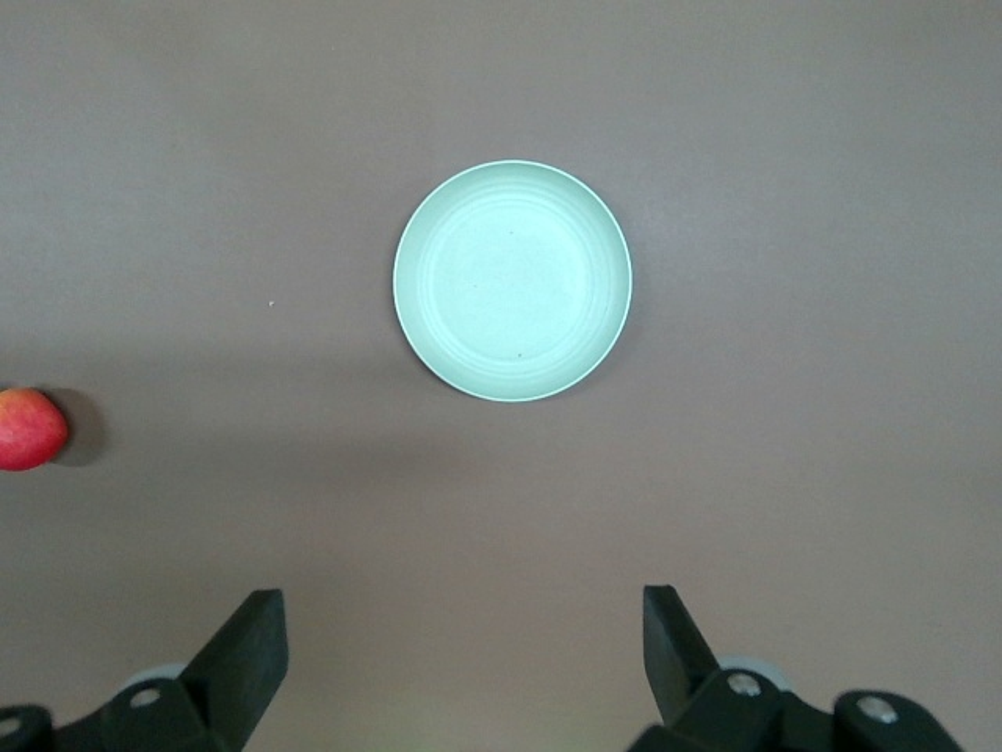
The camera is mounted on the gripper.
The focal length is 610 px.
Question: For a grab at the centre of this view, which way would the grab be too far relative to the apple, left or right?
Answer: right

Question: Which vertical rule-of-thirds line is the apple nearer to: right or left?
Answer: left

